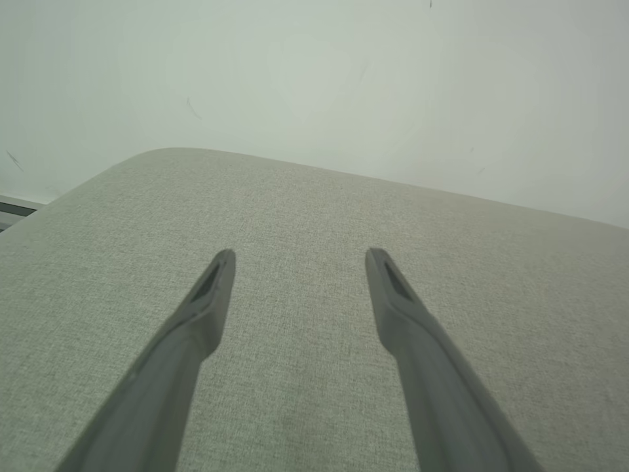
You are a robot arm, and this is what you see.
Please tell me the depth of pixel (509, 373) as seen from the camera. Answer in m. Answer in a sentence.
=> The range from the camera to pixel (509, 373) is 0.211 metres.
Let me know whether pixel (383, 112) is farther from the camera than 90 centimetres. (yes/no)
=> no
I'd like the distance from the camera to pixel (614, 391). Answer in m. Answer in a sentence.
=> Pixel (614, 391) has a depth from the camera of 0.211 metres.
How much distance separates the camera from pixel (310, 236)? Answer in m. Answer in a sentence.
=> The range from the camera to pixel (310, 236) is 0.300 metres.
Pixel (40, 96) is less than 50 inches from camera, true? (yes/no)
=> yes
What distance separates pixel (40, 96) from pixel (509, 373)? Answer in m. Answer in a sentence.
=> The distance from pixel (40, 96) to pixel (509, 373) is 0.888 metres.
